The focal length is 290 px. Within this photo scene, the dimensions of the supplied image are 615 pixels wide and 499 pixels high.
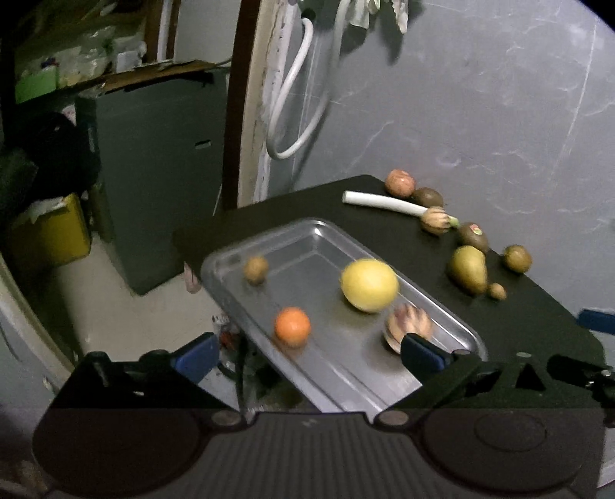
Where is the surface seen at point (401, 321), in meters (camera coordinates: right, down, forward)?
(0.083, 0.049, 0.265)

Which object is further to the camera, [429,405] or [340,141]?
[340,141]

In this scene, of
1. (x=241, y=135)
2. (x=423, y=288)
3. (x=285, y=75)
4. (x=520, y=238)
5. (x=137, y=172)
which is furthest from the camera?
(x=137, y=172)

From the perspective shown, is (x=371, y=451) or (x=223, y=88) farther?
(x=223, y=88)

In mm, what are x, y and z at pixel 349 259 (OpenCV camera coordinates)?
(47, -14, 389)

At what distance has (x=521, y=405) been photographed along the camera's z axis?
55 mm

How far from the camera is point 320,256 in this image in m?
0.382

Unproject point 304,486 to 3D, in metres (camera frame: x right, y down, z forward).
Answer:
(-0.002, 0.038, 0.040)

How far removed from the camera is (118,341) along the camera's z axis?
0.952m

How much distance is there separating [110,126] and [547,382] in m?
1.040

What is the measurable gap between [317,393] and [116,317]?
118.5 centimetres

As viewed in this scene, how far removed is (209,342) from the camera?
0.127 meters

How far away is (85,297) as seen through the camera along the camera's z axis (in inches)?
41.20

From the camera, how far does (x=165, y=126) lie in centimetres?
80.9

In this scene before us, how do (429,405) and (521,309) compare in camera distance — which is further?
(521,309)

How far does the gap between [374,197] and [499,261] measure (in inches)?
11.22

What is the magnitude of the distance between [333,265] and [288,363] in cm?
16.4

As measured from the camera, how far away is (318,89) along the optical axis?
2.101 feet

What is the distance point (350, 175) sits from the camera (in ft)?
2.317

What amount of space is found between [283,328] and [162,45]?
6.014 ft

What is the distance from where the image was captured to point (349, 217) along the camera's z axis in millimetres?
476

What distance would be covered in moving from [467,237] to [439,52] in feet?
1.257

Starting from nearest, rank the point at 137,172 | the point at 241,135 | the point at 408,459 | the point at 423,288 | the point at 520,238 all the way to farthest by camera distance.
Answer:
the point at 408,459 < the point at 423,288 < the point at 520,238 < the point at 241,135 < the point at 137,172
